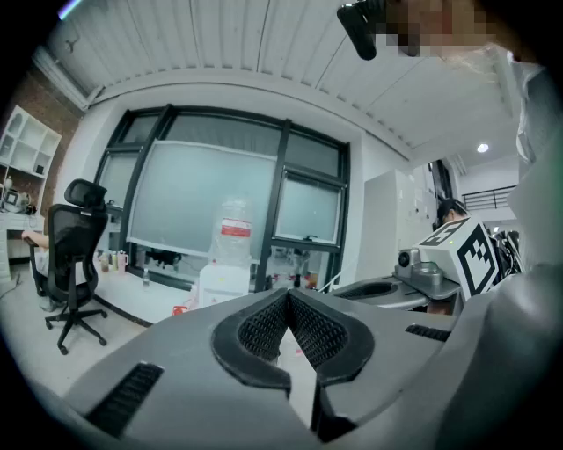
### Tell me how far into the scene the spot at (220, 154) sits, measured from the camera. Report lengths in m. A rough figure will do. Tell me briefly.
The camera is 1.3 meters from the spot at (220, 154).

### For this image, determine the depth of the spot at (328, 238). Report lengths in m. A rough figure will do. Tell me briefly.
1.6 meters or so.

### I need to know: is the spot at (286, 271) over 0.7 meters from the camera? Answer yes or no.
yes

